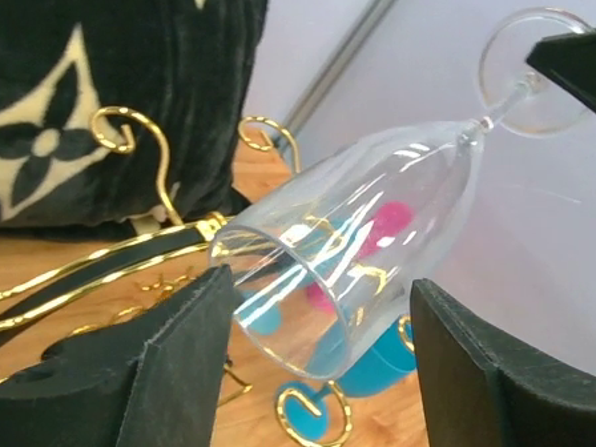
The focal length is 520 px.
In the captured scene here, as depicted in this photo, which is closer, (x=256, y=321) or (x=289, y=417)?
(x=256, y=321)

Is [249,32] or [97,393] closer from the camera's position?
[97,393]

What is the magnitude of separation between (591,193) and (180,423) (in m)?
0.721

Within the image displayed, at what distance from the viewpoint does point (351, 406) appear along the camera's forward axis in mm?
665

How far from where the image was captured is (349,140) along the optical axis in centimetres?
96.4

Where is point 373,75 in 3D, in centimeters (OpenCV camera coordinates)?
(13.5, -26.6, 92.5)

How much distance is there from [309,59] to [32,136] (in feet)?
2.009

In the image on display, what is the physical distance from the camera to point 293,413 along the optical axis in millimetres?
603

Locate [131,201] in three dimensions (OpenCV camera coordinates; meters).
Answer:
(-0.173, -0.023, 0.547)

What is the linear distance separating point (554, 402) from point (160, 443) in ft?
0.210

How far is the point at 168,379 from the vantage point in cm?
9.3

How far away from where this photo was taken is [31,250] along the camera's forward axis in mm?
560

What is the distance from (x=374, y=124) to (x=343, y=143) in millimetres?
75

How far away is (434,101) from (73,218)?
582 mm

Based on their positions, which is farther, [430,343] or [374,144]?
[374,144]

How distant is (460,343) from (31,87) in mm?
406

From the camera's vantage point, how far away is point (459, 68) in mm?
812

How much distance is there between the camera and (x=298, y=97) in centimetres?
101.2

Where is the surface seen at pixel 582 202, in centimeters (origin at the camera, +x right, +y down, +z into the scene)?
(38.8, -2.8, 69.0)

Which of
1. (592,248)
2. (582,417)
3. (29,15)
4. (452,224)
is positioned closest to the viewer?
(582,417)

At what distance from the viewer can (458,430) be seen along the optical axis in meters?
0.095

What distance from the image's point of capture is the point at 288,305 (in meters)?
0.153

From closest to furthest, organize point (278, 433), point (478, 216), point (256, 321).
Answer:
point (256, 321), point (278, 433), point (478, 216)
